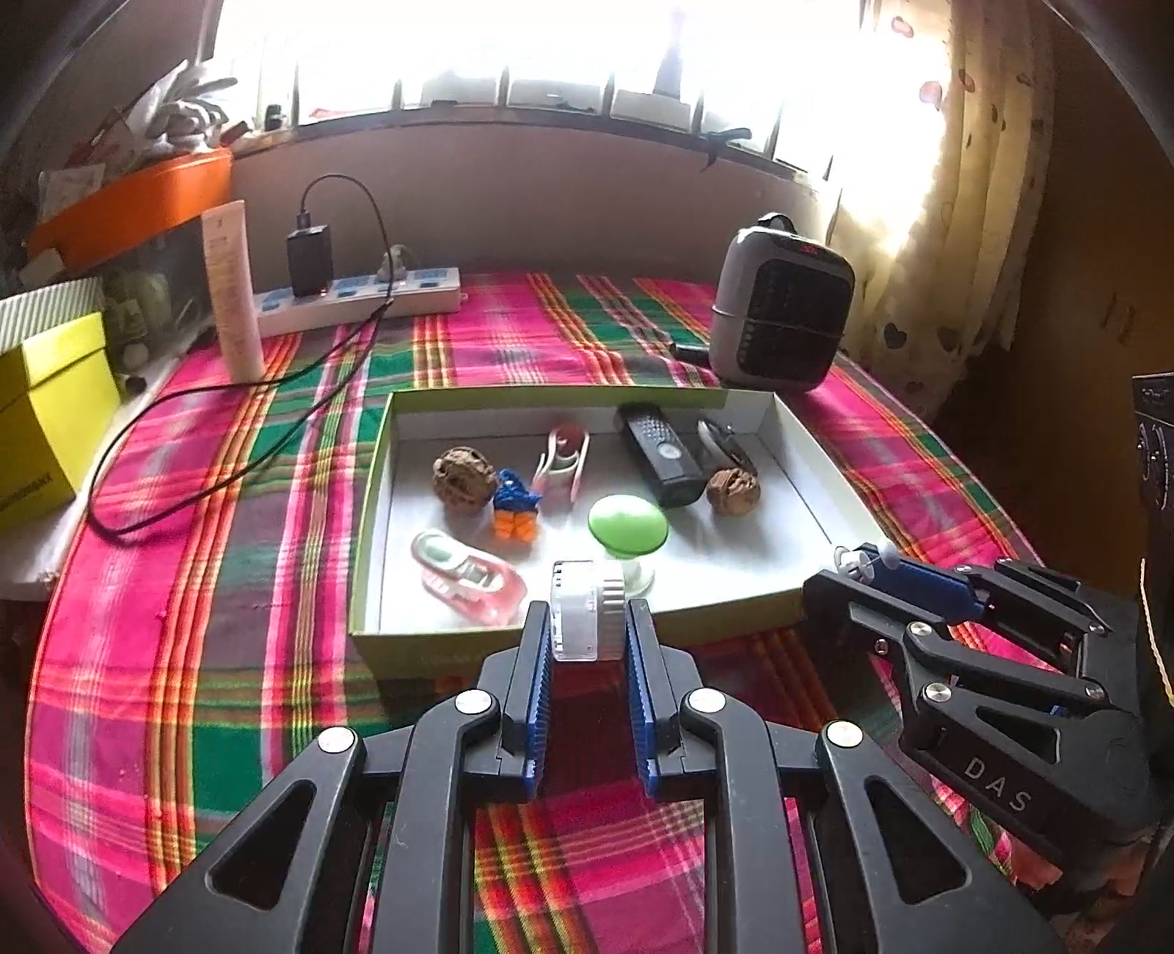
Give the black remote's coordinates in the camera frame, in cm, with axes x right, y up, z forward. 4.2, 1.3, 22.5
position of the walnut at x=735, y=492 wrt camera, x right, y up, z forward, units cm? 7.6, 0.3, 22.2
